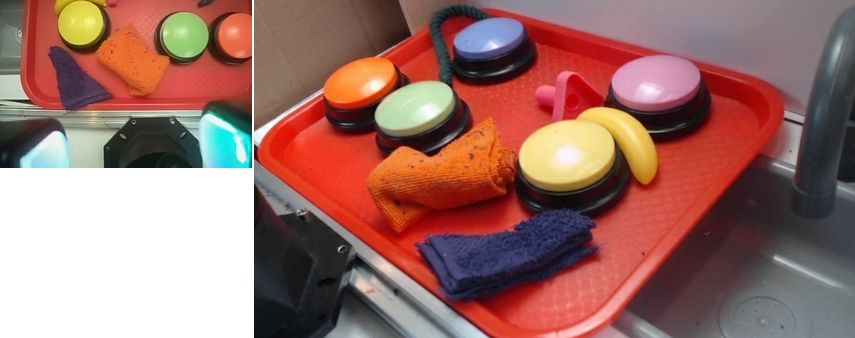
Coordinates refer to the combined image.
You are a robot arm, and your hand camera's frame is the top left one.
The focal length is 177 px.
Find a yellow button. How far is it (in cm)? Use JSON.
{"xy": [81, 23], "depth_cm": 26.3}
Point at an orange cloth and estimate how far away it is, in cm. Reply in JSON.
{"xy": [132, 59], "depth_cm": 26.3}
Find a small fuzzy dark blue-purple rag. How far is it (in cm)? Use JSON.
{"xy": [75, 79], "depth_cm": 27.5}
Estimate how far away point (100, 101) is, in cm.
28.1
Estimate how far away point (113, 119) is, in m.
0.284
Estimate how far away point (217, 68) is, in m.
0.295
